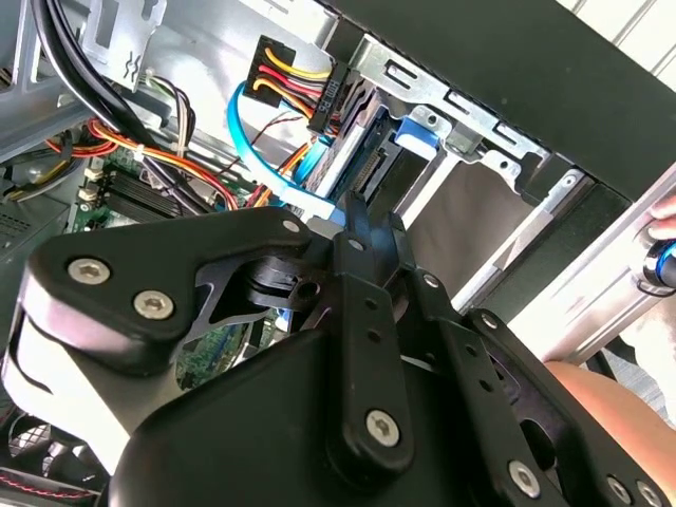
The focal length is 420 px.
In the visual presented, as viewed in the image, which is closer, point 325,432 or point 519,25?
point 325,432

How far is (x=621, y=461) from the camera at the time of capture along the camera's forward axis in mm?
86

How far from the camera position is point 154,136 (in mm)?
319

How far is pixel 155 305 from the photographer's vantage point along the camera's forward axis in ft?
0.23

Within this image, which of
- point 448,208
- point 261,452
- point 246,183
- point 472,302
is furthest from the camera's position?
point 246,183

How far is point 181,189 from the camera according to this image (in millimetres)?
266

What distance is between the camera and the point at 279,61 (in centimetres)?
15.5

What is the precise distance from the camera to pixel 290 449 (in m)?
0.06

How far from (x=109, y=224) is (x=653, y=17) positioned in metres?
0.44

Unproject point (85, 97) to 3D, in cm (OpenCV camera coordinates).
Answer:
(-12.3, -7.5, 20.1)

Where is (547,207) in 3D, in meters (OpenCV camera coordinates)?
(0.085, -0.018, 0.168)

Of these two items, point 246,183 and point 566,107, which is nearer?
point 566,107

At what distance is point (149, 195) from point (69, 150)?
6.7 cm

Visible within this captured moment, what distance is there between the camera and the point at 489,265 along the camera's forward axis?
185 mm

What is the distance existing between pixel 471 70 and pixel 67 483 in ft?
1.29

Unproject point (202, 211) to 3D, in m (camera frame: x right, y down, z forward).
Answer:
(-0.088, -0.026, 0.272)

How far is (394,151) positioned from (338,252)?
7.1 centimetres

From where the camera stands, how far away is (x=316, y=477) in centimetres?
6.0

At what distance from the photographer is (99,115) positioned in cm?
21.4

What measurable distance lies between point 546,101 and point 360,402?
124 mm

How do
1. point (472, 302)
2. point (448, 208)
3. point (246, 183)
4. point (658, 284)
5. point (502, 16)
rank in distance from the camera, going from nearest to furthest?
point (502, 16)
point (472, 302)
point (448, 208)
point (246, 183)
point (658, 284)

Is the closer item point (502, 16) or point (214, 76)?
point (502, 16)
